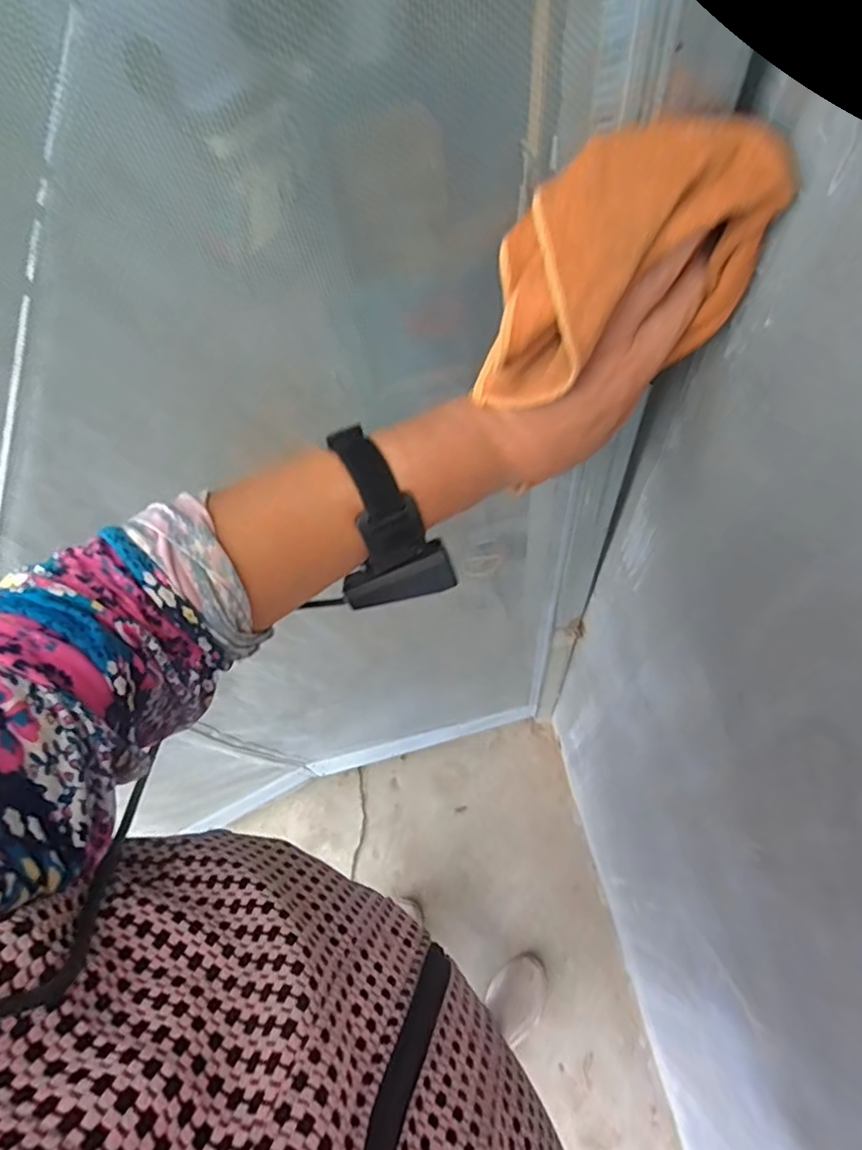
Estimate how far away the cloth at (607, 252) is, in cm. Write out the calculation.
Opposite edges: (690, 114), (538, 407)
Actual size ~ 16.1 cm
Apparent size = sqrt((690 - 538)**2 + (407 - 114)**2) = 330 px
Focal length ~ 600 px
Distance from the camera = focal length * actual size / apparent size = 600 * 16.1 / 330 = 29.3 cm
